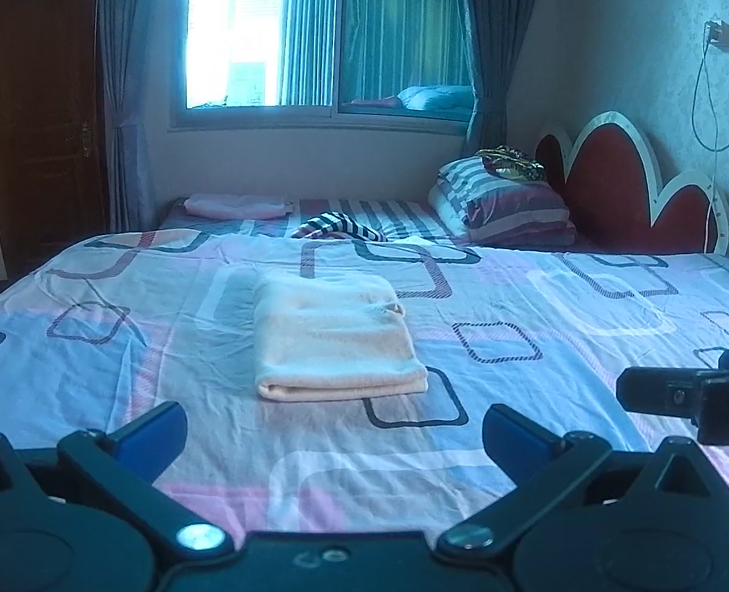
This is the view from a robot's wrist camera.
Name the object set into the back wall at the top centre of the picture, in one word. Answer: Window
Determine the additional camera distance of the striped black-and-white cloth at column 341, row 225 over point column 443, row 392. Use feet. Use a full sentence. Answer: The difference in camera distance, the striped black-and-white cloth at column 341, row 225 minus point column 443, row 392, is 3.0 feet.
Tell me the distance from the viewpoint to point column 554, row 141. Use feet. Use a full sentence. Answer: Measured from the camera, point column 554, row 141 is 7.3 feet away.
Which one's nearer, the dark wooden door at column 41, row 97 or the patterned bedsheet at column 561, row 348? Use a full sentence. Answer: Of the patterned bedsheet at column 561, row 348 and the dark wooden door at column 41, row 97, the one nearer the lens is the patterned bedsheet.
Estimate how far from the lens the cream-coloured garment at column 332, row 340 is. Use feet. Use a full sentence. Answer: From the lens, the cream-coloured garment at column 332, row 340 is about 1.8 feet away.
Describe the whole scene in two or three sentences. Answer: A gripper with two open jaws faces a bedroom sleeping area covered by a pale sheet with rounded-square outlines, on which a folded cream cloth lies. Behind it are striped bedding, stacked bedding beside a scalloped headboard, and a curtained window. A dark wooden door stands on the left, and a cable hangs down the wall on the right.
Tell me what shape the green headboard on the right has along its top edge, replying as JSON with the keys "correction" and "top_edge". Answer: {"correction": "The headboard is red with a pale border, not green.", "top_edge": "scalloped, with rounded humps"}
